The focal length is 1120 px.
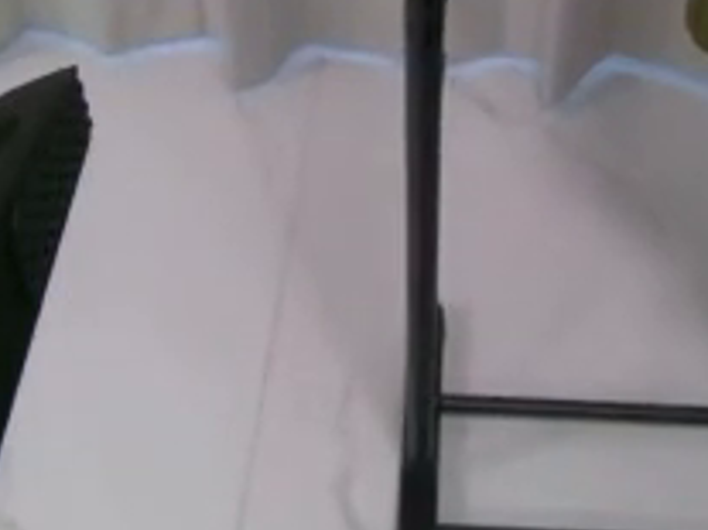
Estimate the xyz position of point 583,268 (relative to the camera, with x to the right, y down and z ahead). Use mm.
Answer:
(271, 2, 1294)

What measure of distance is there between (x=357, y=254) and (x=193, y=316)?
0.20m

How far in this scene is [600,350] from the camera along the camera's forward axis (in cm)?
121.8

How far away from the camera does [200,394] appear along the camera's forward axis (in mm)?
1200

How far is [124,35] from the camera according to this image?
1.53 meters

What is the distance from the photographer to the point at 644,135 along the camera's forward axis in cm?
144.3

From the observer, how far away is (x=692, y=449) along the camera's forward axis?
3.725ft

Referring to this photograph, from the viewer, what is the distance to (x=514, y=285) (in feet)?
4.21

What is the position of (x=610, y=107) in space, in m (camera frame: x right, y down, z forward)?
(0.352, -0.216, 1.480)

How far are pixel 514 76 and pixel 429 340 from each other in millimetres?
718

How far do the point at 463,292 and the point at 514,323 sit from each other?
71mm

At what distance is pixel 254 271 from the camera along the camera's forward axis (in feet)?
4.28

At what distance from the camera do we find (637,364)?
3.959 ft

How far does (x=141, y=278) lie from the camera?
1298mm

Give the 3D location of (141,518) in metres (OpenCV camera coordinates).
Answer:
(-0.200, 0.239, 1.113)

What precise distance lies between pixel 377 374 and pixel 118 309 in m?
0.30
